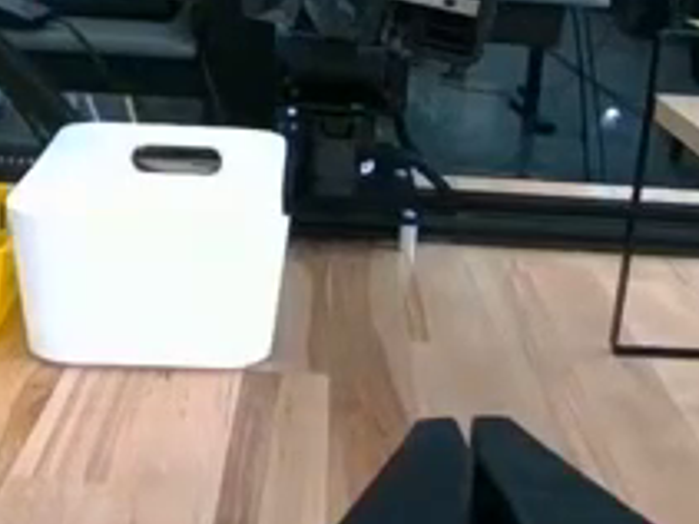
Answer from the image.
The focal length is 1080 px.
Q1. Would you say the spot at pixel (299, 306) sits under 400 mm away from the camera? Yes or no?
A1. No

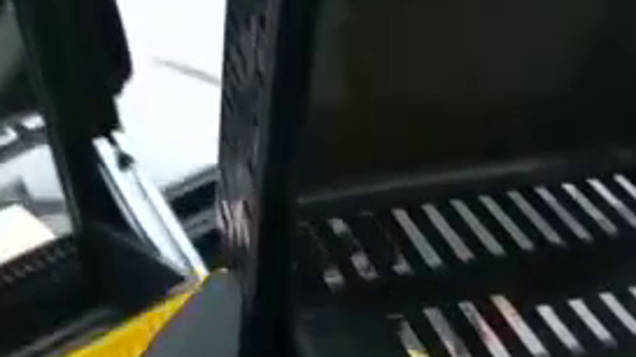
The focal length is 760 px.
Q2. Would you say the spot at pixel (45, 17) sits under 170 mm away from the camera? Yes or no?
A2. No

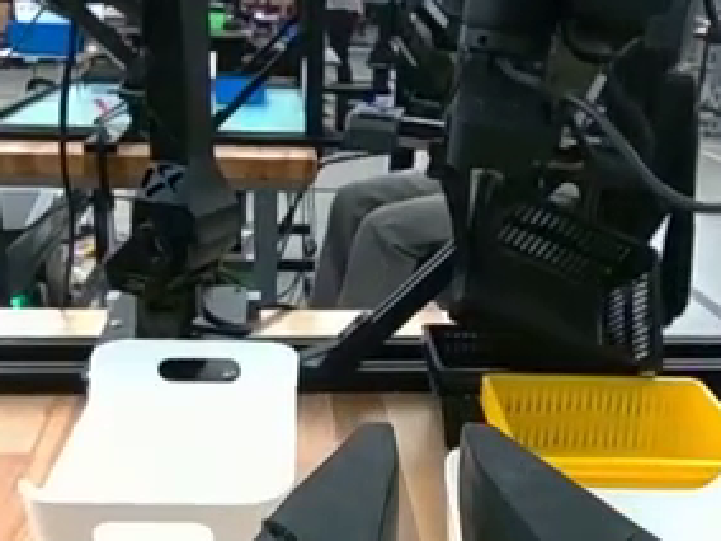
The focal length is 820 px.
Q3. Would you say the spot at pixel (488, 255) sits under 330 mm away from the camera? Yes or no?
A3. No

